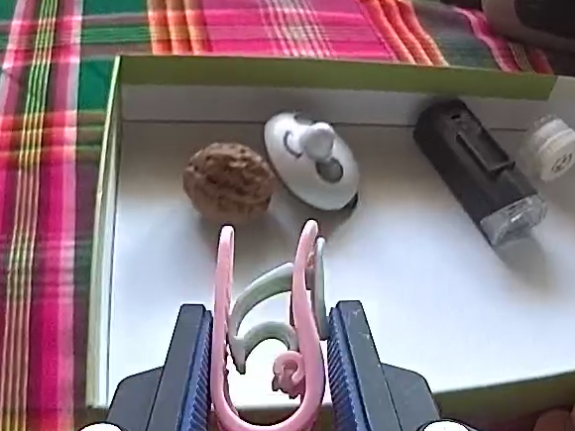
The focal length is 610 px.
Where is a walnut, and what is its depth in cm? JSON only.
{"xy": [229, 181], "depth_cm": 21.1}
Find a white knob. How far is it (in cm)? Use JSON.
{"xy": [313, 161], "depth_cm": 22.5}
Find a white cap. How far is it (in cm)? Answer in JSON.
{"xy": [551, 152], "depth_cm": 25.0}
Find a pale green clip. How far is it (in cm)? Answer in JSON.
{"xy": [258, 293], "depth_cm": 13.2}
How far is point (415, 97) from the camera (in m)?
0.27
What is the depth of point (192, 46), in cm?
30.3
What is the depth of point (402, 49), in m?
0.33
